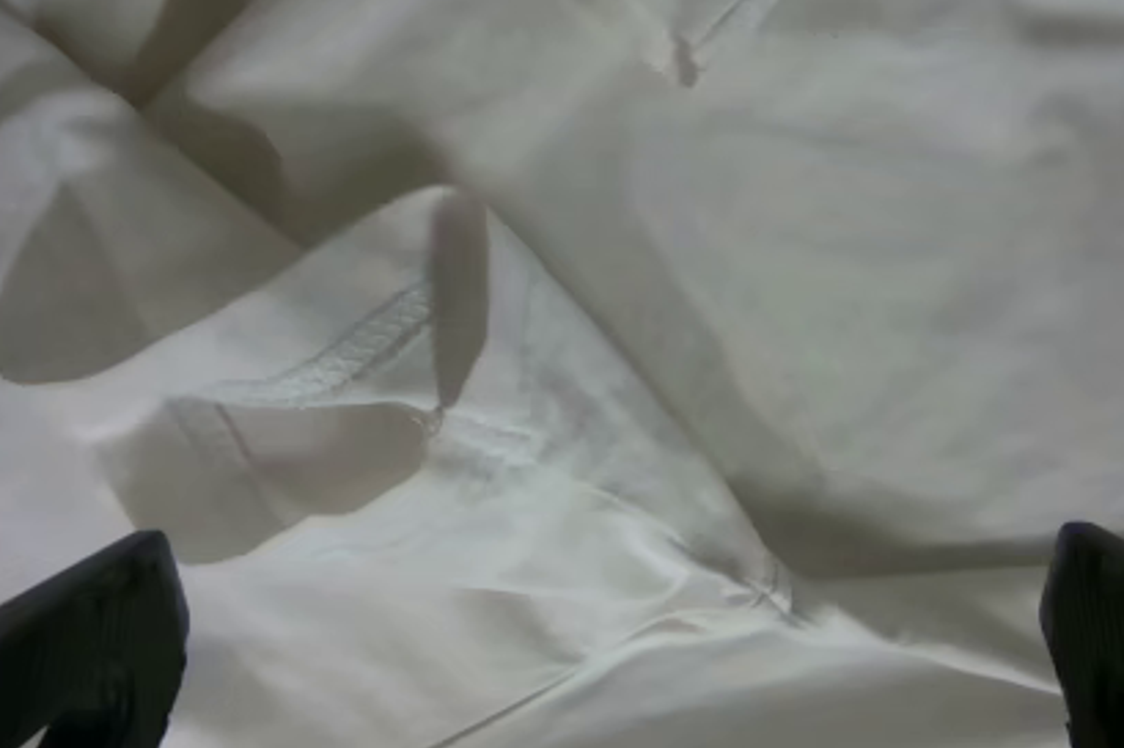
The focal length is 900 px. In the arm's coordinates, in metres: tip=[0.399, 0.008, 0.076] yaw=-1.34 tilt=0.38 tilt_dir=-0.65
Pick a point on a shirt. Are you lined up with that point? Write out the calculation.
Shirt: at (979, 177)
Where the gripper would land: (497, 361)
Error right in the picture ~ 0.114 m
Error up in the picture ~ 0.029 m
Picture right, in the arm's axes = (cos(yaw), sin(yaw)) = (cos(-1.34), sin(-1.34)) = (0.229, -0.973)
Picture up, in the arm's axes = (-sin(yaw), cos(yaw)) = (0.973, 0.229)
Move = error right * picture right + error up * picture up = 0.114 * (0.229, -0.973) + 0.029 * (0.973, 0.229) = (0.054, -0.104) m
Target = tip + move = (0.399, 0.008) + (0.054, -0.104) = (0.453, -0.096) m
Length of the move = sqrt(0.054**2 + (-0.104)**2) = 0.117 m
Lined up (within 0.02 m)? 0.117 >= 0.02, so no
